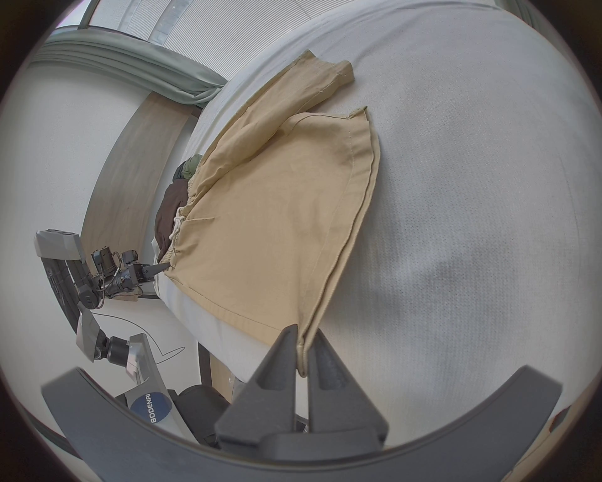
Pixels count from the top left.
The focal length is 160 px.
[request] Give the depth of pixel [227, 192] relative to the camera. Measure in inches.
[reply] About 10 in
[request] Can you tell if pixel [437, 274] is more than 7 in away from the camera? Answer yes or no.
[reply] No
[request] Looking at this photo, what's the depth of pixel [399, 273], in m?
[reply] About 0.11 m
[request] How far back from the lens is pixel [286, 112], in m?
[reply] About 0.19 m
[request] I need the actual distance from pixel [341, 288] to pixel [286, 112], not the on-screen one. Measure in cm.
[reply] About 23 cm
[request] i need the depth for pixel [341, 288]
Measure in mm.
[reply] About 130 mm
